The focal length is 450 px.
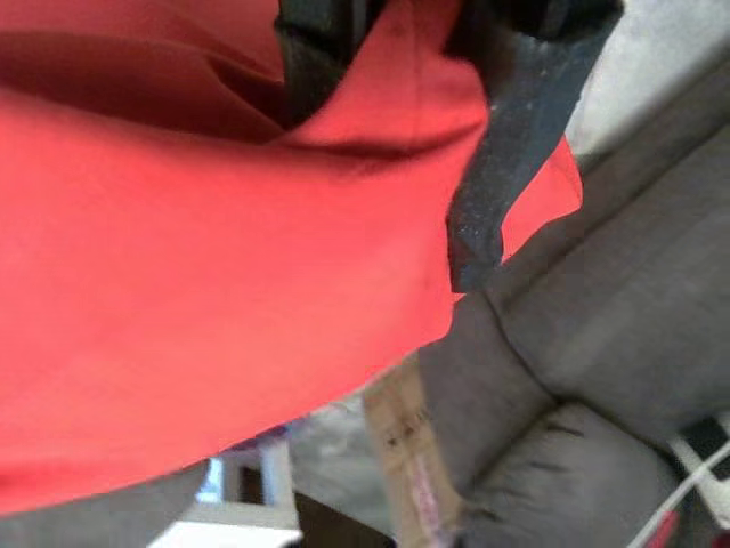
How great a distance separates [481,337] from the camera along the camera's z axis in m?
0.84

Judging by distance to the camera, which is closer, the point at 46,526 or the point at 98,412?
the point at 98,412

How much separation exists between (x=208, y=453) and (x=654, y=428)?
0.91m

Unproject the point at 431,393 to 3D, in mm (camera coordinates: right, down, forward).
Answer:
(127, 222, 871)

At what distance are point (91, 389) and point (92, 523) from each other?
40.5 cm

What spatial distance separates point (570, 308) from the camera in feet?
2.31

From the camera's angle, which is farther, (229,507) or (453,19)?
(229,507)

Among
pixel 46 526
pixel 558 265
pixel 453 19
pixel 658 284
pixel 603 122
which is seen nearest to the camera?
pixel 453 19

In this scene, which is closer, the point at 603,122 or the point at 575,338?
the point at 575,338

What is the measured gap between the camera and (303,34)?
0.06 metres

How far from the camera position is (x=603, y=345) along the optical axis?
0.66m

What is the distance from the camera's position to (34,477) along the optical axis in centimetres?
8.4

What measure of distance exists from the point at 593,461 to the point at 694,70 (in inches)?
29.95

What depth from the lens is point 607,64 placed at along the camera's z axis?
81.6 centimetres

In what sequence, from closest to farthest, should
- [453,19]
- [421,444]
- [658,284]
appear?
[453,19] < [658,284] < [421,444]

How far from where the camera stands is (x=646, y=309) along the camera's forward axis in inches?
25.19

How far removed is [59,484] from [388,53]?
96mm

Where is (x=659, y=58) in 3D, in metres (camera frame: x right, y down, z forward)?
(0.547, -0.409, 0.827)

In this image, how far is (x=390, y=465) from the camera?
3.585 feet

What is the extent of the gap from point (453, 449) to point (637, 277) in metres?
0.41

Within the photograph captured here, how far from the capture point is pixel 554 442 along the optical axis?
63.6 centimetres

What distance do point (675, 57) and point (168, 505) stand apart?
3.500 ft

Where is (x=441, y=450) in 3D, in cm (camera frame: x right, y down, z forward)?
(13.7, 30.9, 80.8)
